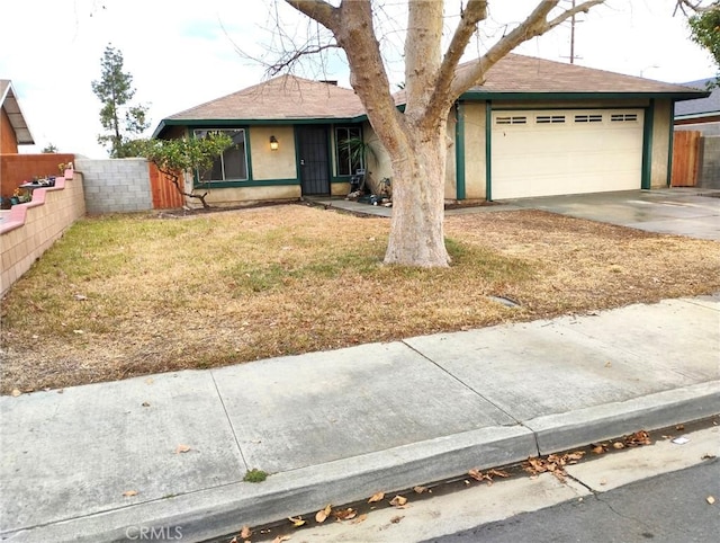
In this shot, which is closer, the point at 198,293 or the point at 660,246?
the point at 198,293

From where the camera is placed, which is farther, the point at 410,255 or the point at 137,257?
the point at 137,257

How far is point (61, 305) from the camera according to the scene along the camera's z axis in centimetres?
620

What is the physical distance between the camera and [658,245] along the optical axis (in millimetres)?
9188

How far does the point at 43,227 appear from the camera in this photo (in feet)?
31.4

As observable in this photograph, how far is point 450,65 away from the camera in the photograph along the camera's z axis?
6.52 metres

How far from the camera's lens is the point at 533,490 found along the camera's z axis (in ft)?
10.3

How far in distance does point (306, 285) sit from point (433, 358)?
2635 mm

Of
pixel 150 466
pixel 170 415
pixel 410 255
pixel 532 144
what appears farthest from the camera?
pixel 532 144

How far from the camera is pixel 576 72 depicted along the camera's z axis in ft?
61.0

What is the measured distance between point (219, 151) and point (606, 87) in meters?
11.3

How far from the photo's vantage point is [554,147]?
661 inches

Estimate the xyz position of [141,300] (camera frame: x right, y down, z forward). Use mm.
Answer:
(-2454, 322, 6484)

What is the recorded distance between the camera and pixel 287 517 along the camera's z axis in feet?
9.64

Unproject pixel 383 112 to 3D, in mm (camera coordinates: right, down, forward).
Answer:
(282, -1947, 7070)

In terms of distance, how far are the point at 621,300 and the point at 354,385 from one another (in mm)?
3583

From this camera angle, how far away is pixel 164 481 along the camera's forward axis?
9.97 feet

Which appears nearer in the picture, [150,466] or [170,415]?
[150,466]

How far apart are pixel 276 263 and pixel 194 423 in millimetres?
4717

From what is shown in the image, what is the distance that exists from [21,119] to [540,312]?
29.9 m

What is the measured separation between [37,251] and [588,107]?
14.9 metres

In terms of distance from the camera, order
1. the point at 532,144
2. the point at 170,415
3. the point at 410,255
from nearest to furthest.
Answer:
the point at 170,415 → the point at 410,255 → the point at 532,144

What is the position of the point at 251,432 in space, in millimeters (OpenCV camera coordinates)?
(-669, 988, 3564)
